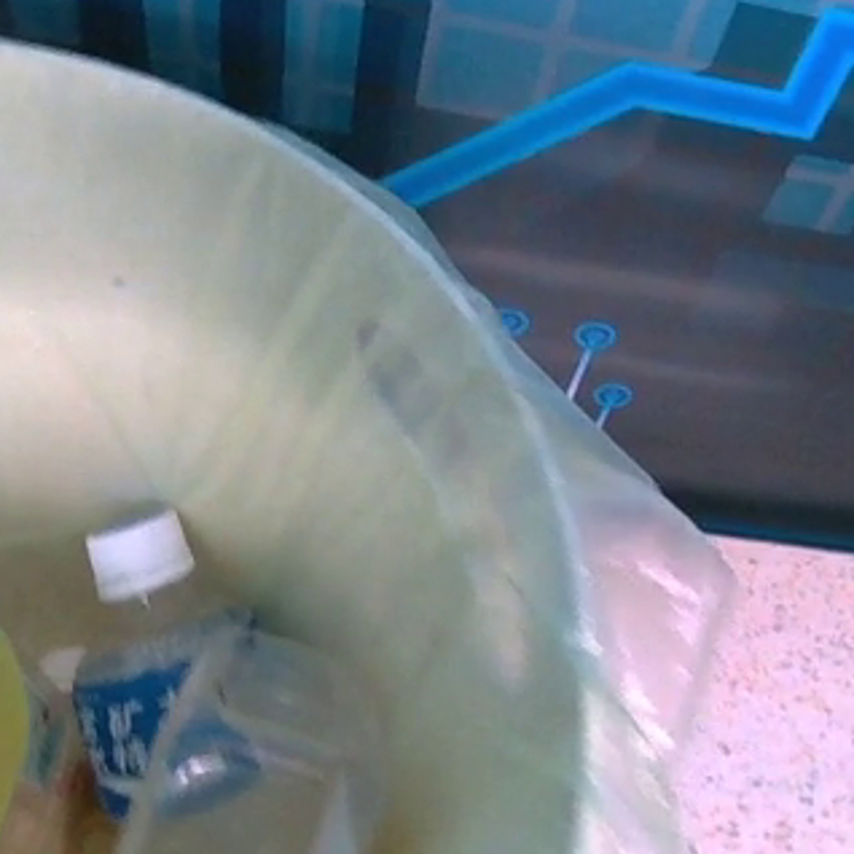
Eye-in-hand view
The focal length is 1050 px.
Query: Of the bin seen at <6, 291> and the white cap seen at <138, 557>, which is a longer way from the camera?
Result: The white cap, it's more distant.
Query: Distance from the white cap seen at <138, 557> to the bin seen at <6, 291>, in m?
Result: Close to 0.097 metres.
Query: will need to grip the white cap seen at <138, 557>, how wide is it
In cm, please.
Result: It's about 2.9 centimetres across.
